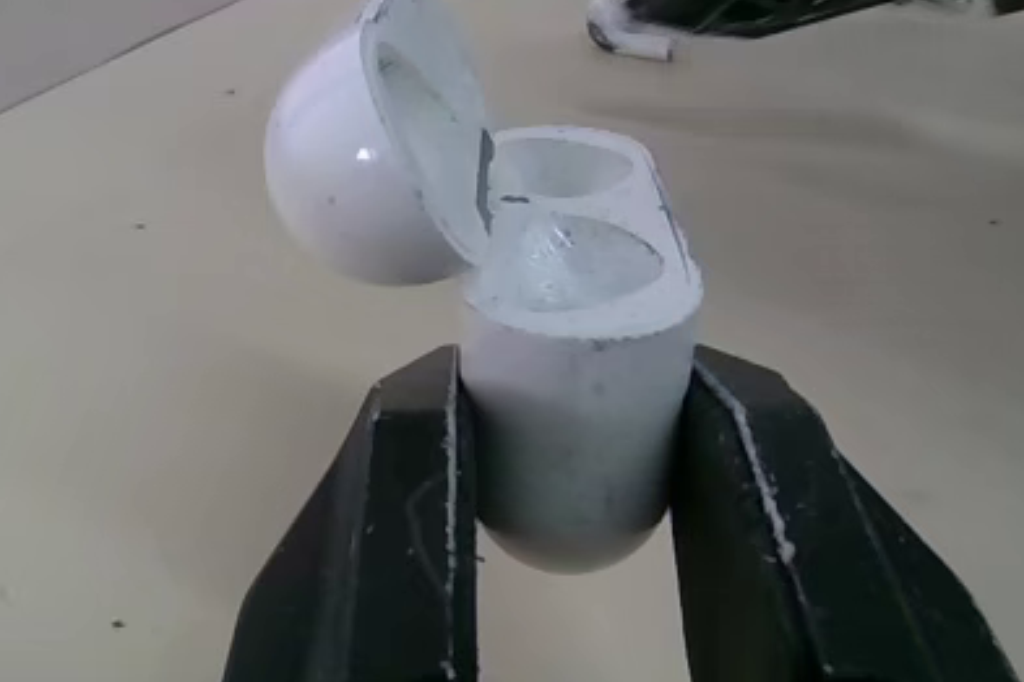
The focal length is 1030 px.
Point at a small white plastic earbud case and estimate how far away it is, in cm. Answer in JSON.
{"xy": [394, 183], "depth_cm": 7.1}
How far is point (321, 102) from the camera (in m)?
0.07
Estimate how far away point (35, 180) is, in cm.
22.6
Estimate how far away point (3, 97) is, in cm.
26.0
